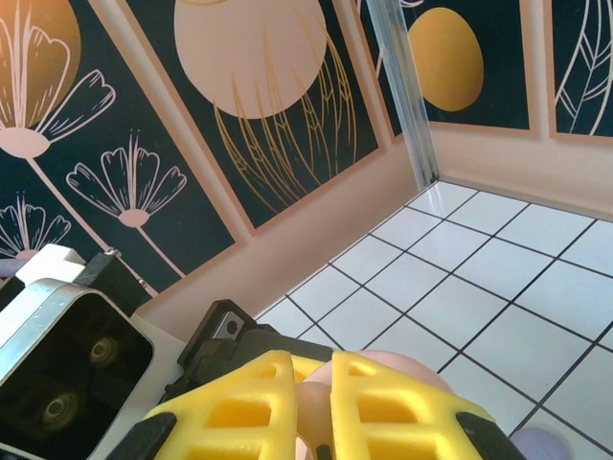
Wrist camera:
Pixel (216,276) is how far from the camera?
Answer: Around 68.9 centimetres.
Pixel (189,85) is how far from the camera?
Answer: Around 57.3 centimetres.
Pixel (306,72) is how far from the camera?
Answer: Around 65.7 centimetres.
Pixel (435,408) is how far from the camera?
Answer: Around 6.4 centimetres.
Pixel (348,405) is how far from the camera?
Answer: Around 6.5 centimetres.
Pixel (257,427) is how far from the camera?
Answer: Around 6.0 centimetres.
